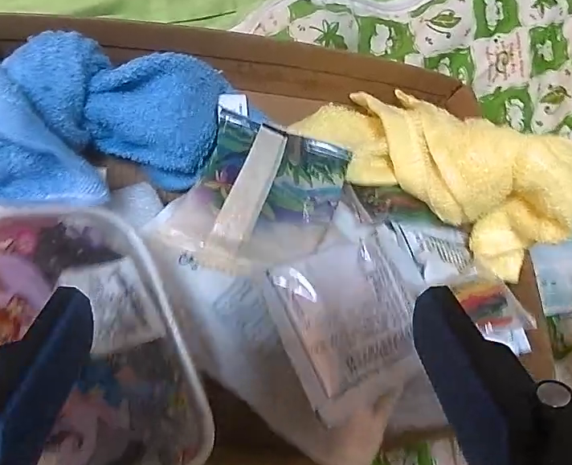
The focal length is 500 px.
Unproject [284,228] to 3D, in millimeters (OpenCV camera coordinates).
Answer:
(-1, -2, 213)

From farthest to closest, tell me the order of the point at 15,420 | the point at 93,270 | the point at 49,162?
the point at 49,162, the point at 93,270, the point at 15,420

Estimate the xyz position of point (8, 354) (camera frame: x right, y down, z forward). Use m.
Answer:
(-0.051, 0.025, 0.081)

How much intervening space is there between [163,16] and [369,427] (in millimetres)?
281

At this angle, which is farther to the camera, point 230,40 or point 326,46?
point 326,46

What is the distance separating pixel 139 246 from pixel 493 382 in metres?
0.13

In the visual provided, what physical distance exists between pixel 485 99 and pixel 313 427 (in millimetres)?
258

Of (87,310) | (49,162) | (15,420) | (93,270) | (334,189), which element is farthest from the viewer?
(334,189)

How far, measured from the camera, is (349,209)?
24.2cm

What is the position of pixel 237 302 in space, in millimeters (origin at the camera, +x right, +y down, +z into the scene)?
(-20, 29, 201)

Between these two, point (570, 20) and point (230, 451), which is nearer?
point (230, 451)

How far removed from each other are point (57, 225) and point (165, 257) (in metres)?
0.06

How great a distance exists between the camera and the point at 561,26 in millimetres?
323

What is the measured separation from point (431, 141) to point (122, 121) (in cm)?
15.4

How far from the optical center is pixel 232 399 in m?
0.19

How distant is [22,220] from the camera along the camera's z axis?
5.56 inches

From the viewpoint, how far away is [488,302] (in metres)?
0.22

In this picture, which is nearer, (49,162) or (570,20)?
(49,162)

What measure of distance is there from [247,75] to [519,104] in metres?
0.20

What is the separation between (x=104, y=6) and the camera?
295 mm

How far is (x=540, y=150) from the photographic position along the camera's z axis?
0.23 metres

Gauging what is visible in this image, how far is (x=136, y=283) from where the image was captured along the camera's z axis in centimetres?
16.1

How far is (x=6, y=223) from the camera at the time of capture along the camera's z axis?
0.14 meters
